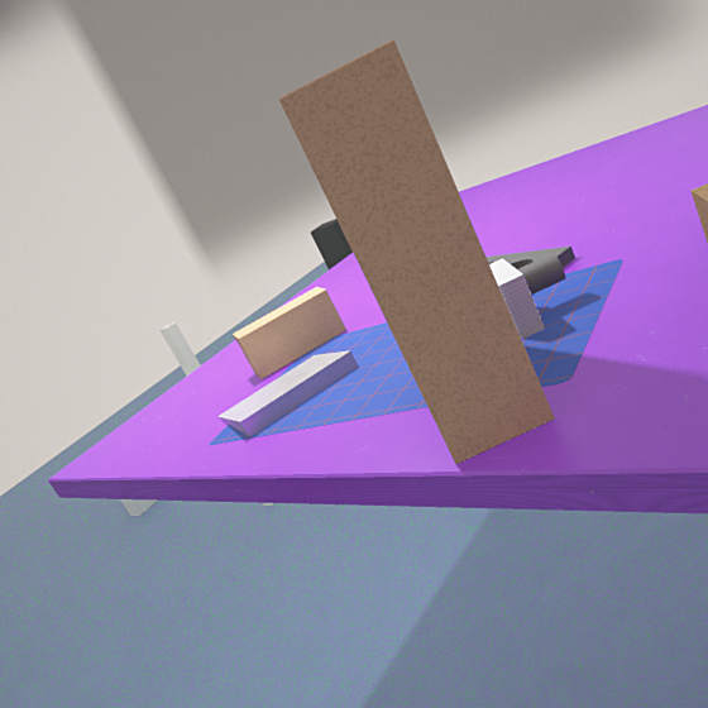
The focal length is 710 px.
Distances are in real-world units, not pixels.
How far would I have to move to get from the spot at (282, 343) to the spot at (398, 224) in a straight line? 17.8 in
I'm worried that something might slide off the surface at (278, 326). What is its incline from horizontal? 89°
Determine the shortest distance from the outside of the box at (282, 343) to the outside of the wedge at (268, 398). 1.0 in
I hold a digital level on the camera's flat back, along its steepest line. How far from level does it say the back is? 73°
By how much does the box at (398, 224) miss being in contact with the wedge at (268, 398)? 4.1 in
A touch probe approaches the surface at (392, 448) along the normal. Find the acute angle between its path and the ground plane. 90°
